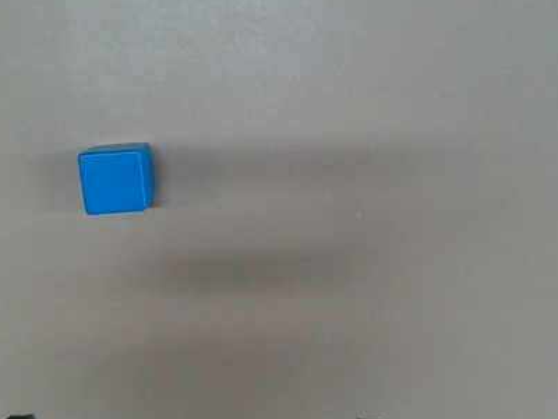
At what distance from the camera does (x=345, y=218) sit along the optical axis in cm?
49.1

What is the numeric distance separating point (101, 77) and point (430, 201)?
1.000ft

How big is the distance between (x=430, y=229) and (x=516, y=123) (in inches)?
4.55

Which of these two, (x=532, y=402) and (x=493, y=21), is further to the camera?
(x=532, y=402)

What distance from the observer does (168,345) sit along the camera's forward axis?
50.6cm

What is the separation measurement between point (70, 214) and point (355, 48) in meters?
0.283

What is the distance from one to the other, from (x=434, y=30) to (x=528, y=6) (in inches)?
3.04

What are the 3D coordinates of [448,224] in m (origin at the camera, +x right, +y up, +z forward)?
(0.152, -0.014, 0.501)

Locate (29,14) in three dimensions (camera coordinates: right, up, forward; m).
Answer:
(-0.201, 0.157, 0.426)

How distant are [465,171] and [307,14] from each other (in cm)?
19.2

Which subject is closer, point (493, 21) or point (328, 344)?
point (493, 21)

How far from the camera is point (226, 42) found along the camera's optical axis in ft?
1.461

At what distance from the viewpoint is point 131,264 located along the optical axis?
48.4cm

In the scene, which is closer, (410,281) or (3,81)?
(3,81)

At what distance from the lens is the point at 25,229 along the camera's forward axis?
46.7cm

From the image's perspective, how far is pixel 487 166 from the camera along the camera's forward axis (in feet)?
1.610

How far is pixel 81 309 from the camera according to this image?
49.0cm

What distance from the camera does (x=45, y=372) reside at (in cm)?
50.2

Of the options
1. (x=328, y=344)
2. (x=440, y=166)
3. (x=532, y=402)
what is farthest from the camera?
(x=532, y=402)

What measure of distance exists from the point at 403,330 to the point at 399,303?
0.028 meters

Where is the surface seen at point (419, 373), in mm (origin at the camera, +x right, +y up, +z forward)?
(137, -162, 536)

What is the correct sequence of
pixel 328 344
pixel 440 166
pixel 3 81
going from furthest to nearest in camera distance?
pixel 328 344
pixel 440 166
pixel 3 81

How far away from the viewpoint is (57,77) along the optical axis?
0.440m
